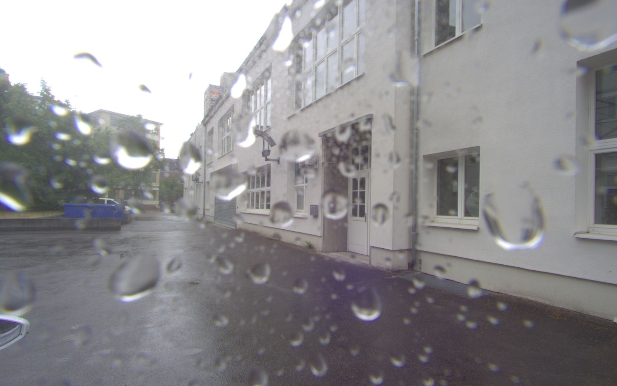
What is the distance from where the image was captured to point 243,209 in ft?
59.0

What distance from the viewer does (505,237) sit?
17.6ft

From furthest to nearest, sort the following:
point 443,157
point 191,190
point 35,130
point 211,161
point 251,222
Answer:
1. point 191,190
2. point 211,161
3. point 35,130
4. point 251,222
5. point 443,157

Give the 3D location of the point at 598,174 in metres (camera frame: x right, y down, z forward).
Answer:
(4.23, -0.34, 4.61)

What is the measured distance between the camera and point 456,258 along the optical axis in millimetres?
6225

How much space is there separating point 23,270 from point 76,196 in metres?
19.4

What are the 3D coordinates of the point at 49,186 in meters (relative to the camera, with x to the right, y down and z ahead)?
(-17.57, -0.82, 21.36)

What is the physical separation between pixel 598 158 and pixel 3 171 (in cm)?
2741

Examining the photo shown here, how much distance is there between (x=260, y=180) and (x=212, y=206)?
10.9 meters

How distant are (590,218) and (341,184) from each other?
612cm

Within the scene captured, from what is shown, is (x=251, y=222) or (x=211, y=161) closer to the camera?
(x=251, y=222)

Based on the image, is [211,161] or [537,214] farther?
[211,161]

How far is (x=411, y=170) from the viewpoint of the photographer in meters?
7.21

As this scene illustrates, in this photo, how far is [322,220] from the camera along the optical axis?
32.0 feet

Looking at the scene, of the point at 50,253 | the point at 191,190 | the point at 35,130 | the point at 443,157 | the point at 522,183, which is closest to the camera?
the point at 522,183

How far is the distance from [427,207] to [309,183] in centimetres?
439

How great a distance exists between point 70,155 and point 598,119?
2639 cm

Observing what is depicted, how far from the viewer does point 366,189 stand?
1054cm

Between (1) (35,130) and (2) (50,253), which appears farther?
(1) (35,130)

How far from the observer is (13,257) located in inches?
330

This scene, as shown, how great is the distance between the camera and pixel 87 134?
22.0m

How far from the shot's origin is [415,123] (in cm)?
701

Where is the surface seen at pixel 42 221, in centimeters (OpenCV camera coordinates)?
(-1190, 98, 1408)
